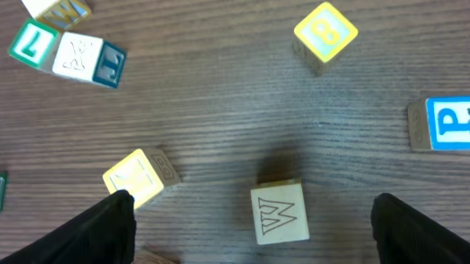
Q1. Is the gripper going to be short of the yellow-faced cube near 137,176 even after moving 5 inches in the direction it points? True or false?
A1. False

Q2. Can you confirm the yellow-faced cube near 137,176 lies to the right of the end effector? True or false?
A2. False

